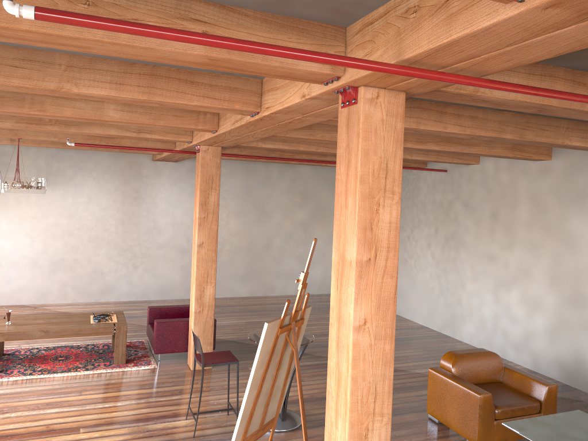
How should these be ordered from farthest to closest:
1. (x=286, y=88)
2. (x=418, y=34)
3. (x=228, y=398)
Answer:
(x=228, y=398)
(x=286, y=88)
(x=418, y=34)

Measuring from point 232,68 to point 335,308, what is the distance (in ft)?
4.98

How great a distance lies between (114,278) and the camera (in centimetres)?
1098

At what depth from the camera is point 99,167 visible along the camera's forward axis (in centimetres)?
1083

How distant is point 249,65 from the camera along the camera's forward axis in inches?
106

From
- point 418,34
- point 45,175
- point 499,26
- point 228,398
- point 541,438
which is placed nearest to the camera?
point 499,26

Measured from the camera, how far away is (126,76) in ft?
12.4

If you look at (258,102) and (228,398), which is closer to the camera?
(258,102)

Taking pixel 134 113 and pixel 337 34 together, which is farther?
pixel 134 113

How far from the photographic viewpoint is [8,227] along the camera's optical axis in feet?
33.5

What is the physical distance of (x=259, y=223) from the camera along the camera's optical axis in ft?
40.0

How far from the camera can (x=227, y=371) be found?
6983 mm

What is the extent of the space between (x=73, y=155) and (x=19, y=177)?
3514mm

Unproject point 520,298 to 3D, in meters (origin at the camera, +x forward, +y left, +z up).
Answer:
(7.84, -3.49, -1.57)

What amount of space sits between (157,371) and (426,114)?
4853mm

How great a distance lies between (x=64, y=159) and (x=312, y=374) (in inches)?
274

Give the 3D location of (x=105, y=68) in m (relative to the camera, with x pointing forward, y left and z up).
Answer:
(3.72, 1.38, 0.94)

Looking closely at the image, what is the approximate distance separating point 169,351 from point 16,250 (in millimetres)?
5062

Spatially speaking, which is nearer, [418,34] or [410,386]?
[418,34]

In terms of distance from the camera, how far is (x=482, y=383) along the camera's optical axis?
574 centimetres

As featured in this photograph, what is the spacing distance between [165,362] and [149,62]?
4885 mm

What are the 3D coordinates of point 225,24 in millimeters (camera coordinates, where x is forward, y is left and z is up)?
(2564, 343, 870)

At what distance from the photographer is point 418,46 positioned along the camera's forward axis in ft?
7.21
